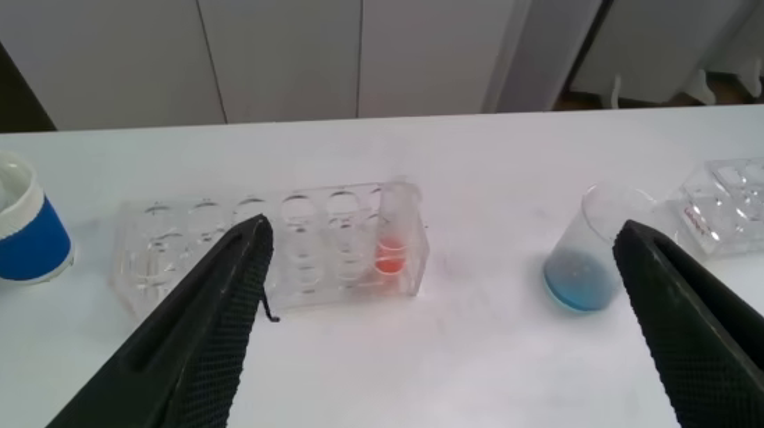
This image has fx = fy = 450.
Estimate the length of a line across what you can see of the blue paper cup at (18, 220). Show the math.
True size ≈ 10.1 cm
Endpoints: (18, 157), (18, 281)
Size in the image = 281 − 157 = 124 px
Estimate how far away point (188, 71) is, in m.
1.16
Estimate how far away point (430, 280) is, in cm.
42.6
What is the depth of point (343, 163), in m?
0.50
